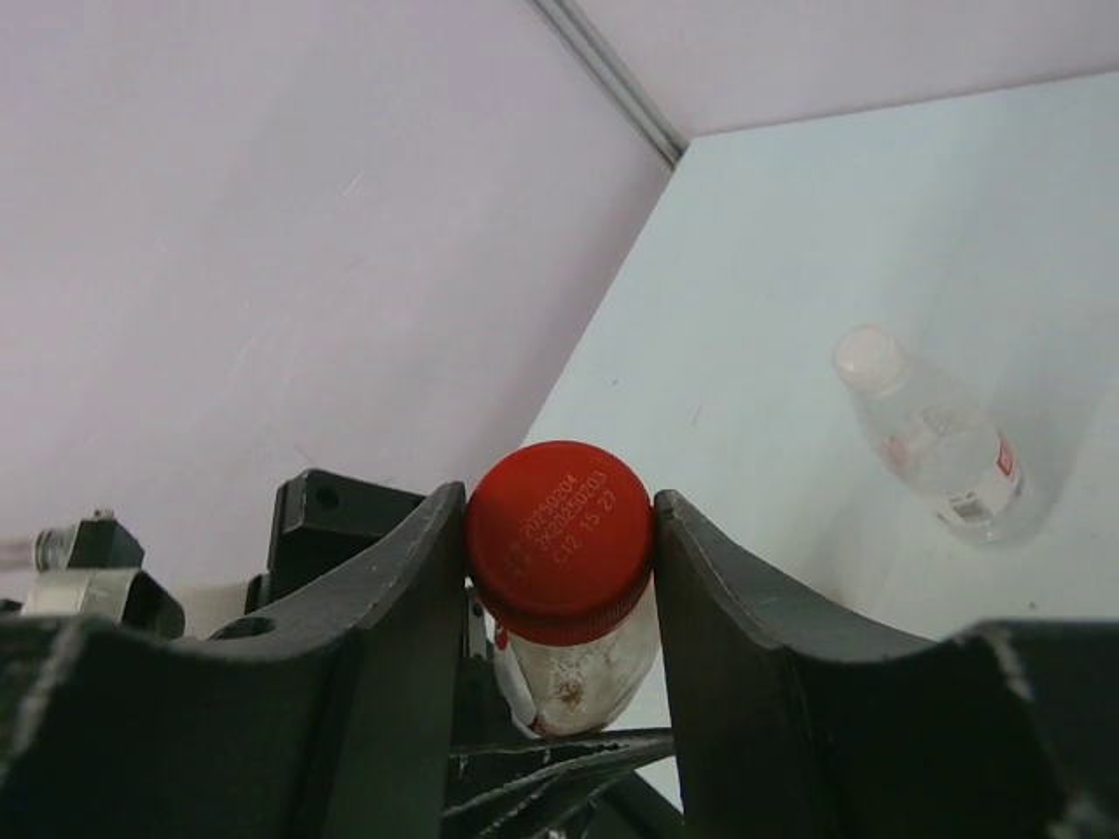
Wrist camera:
If paint floods the photo upward from the bottom, does the red cap located at x=562, y=514 stay clear of it longer than the white cap located at x=871, y=362?
Answer:
no
To pass between the white cap located at x=871, y=362 and the red cap located at x=562, y=514 without going around either, which side of the red cap located at x=562, y=514 should the fingers skim past, right or left?
Answer:
right
In a horizontally flipped copy of this photo, which side would the red cap located at x=562, y=514 be on compared with the white cap located at x=871, y=362, right or left?
Answer:
right
If the two were slid sideways, each keeping its distance from the camera, until they overlapped in the picture, which of the red cap located at x=562, y=514 or the white cap located at x=871, y=362 would be on top?
Answer:
the red cap
